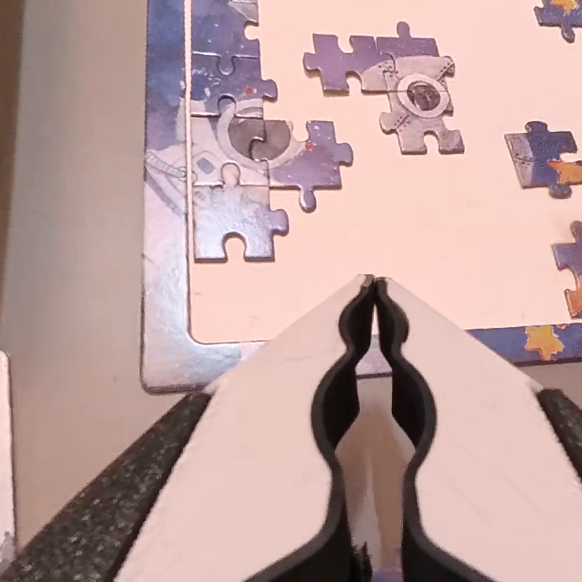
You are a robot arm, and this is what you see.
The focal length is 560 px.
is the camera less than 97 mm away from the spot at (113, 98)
no

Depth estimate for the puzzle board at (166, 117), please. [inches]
9.0 in

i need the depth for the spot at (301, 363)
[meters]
0.101 m

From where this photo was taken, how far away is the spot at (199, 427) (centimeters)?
8.9 cm

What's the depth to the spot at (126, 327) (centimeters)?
19.0 cm

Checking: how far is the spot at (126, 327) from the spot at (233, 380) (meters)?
0.100 m

